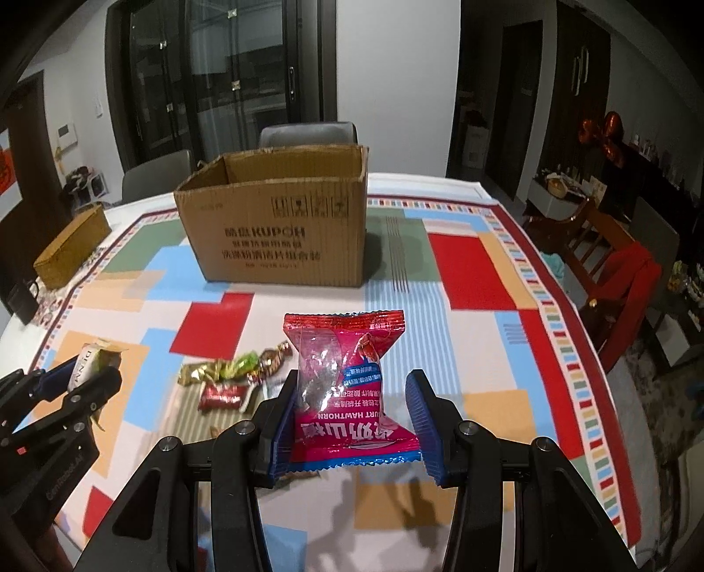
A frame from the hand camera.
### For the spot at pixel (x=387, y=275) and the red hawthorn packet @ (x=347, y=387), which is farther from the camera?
When the spot at pixel (x=387, y=275) and the red hawthorn packet @ (x=347, y=387) are compared by camera distance, the farther is the spot at pixel (x=387, y=275).

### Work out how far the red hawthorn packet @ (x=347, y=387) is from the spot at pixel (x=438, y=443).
Measured point to point, the red hawthorn packet @ (x=347, y=387) and the spot at pixel (x=438, y=443) are 39mm apart.

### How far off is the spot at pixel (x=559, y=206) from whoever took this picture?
From the lens, the spot at pixel (x=559, y=206) is about 1625mm away.

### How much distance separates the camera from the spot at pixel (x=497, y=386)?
Measured from the camera, the spot at pixel (x=497, y=386) is 247mm away.

